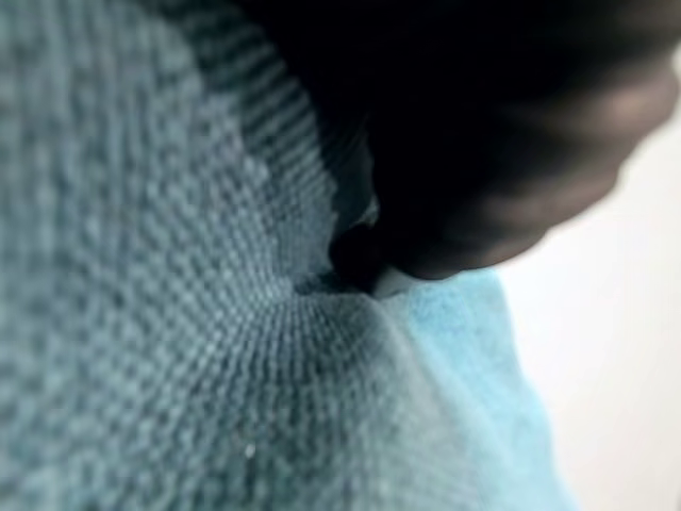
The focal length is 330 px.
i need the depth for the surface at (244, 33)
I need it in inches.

About 2.7 inches

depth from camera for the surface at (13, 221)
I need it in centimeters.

About 4.0 centimeters

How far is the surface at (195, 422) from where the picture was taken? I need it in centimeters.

About 6.6 centimeters

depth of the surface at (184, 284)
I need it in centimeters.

About 6.9 centimeters

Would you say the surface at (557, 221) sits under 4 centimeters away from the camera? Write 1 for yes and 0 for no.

0

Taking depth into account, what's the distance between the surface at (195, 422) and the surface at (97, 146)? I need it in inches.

About 2.0 inches

